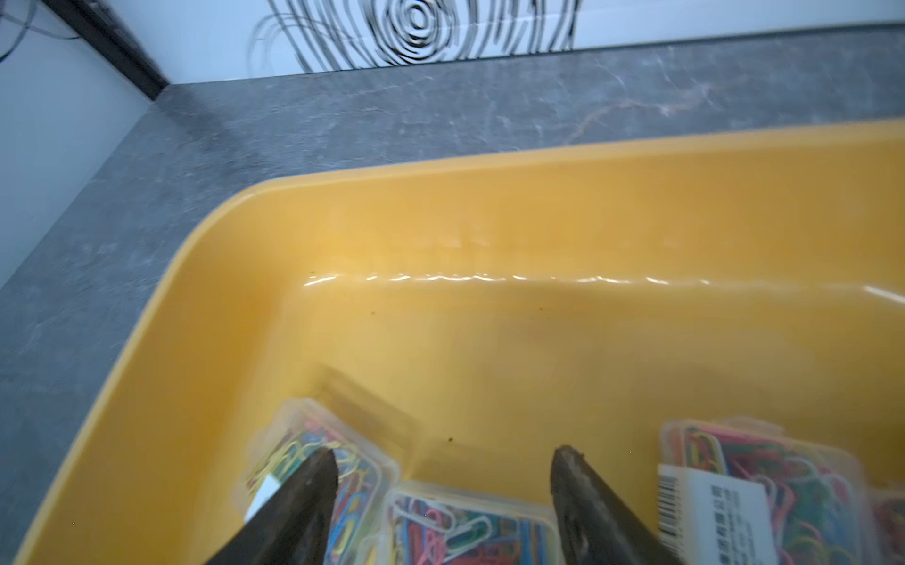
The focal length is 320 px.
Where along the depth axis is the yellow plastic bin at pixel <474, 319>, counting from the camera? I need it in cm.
17.3
